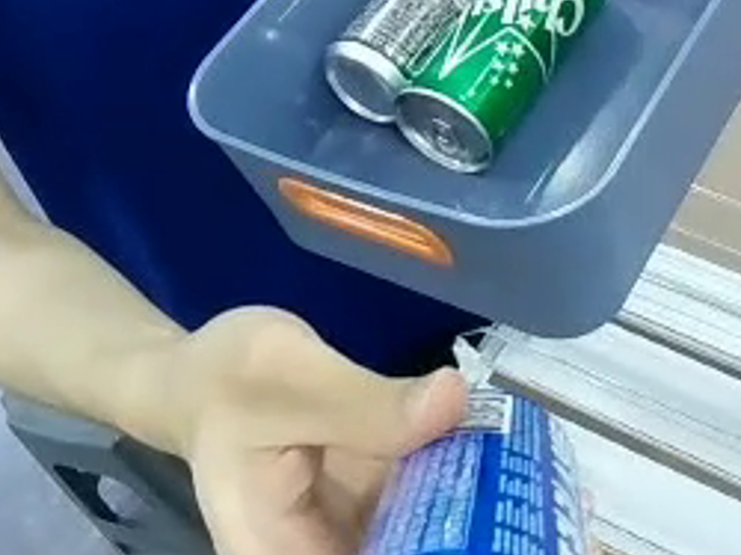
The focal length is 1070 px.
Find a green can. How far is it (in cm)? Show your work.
Position in the image: (484, 72)
Edge pixels: (469, 11), (553, 73)
Apparent span = sqrt((553 - 469)**2 + (73 - 11)**2) = 104 px
Physical span ~ 4.8 cm
Depth = focal length * physical span / apparent span = 1070 * 4.8 / 104 = 49.4 cm
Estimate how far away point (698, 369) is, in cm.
69.5
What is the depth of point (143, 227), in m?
0.599
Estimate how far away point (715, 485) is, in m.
0.660
